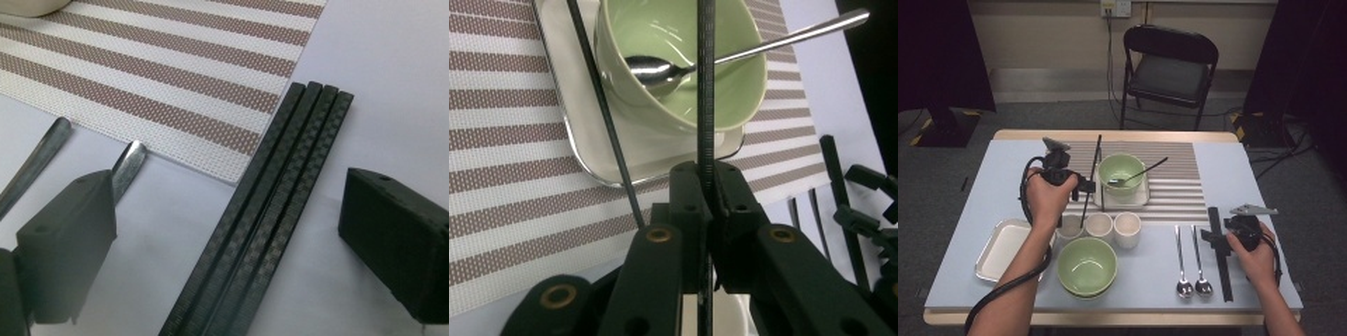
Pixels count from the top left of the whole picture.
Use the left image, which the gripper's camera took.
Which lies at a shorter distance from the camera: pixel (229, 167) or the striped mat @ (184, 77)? Pixel (229, 167).
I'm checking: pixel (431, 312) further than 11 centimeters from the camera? No.
